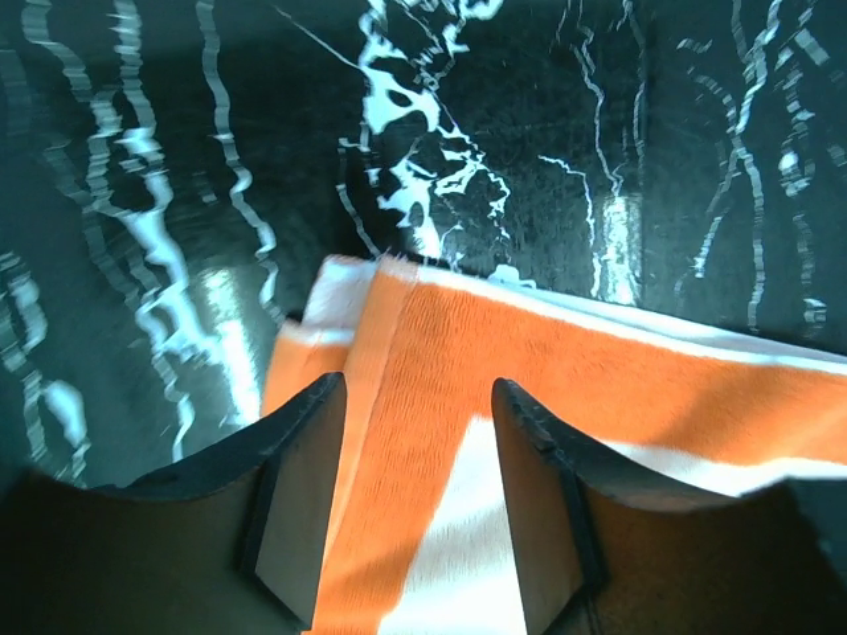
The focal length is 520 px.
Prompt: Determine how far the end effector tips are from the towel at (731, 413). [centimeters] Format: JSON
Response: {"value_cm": 15.7}

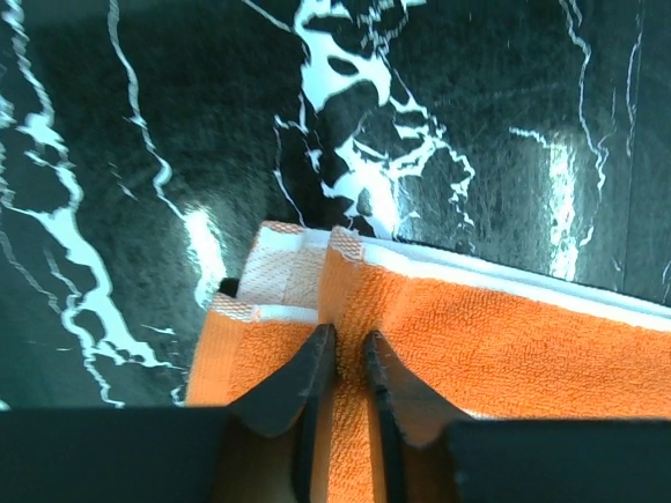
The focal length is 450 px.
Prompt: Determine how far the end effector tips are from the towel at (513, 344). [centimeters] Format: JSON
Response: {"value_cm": 6.0}

